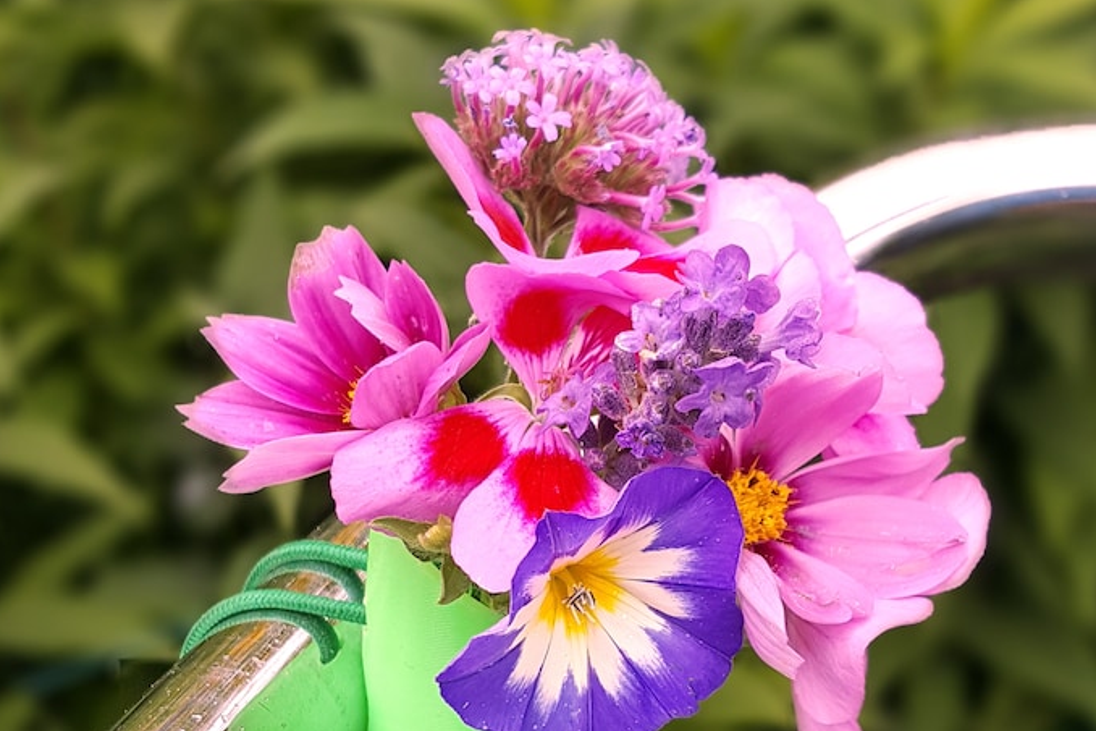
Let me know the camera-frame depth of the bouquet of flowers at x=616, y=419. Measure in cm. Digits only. 22.6
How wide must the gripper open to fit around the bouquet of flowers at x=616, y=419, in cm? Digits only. 7.6
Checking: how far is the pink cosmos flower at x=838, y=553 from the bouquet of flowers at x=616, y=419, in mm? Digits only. 36
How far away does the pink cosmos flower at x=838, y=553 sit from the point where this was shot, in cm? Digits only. 24.4
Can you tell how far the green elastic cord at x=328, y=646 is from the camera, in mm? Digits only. 254
